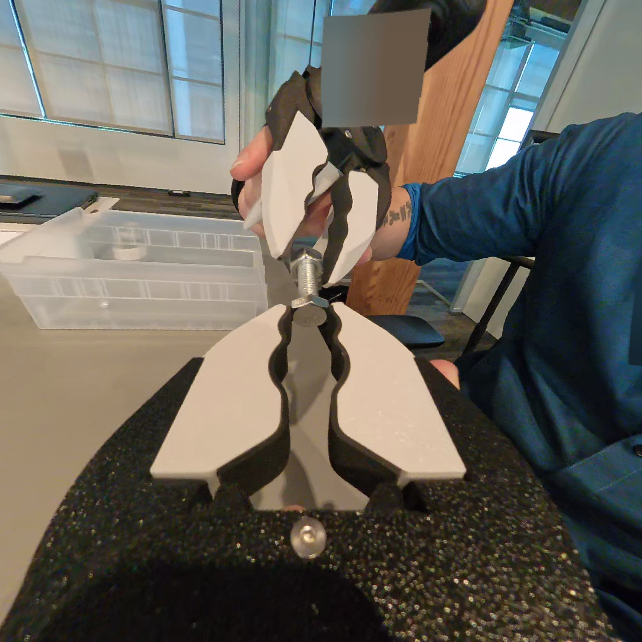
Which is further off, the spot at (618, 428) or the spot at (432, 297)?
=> Probably the spot at (432, 297).
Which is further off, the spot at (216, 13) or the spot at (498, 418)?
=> Probably the spot at (216, 13).
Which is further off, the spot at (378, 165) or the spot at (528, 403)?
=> Probably the spot at (528, 403).
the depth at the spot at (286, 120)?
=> Roughly 6.5 inches.
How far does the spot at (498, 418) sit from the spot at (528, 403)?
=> Roughly 1.4 inches.
